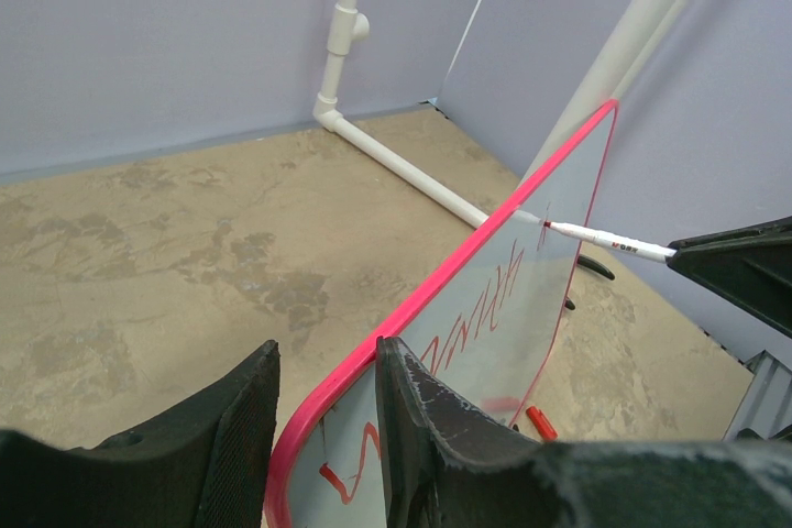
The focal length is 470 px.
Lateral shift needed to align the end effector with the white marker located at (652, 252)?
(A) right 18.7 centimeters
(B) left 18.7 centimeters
A
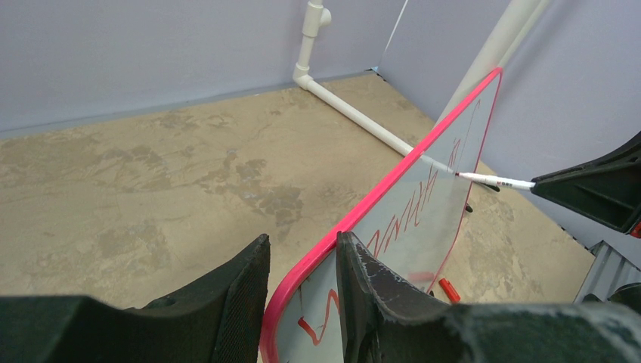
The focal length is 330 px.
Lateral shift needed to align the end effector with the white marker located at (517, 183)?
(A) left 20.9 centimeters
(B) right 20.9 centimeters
B
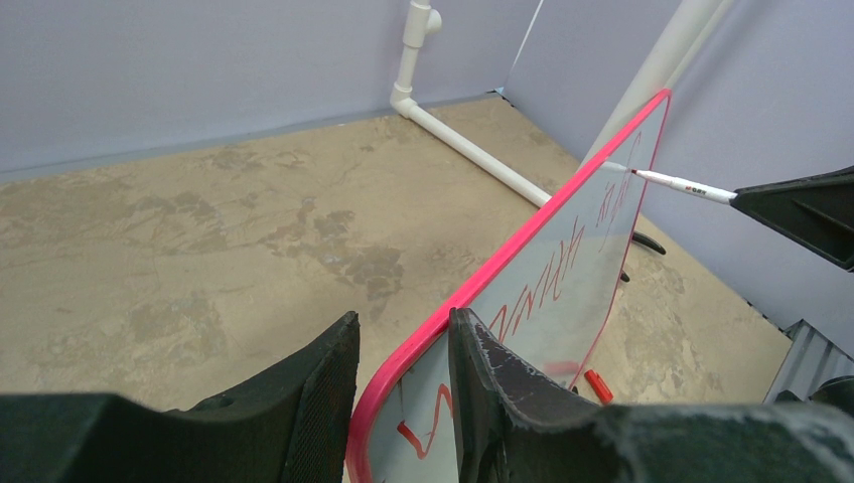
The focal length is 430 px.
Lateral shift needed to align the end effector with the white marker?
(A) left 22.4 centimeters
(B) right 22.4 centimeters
B
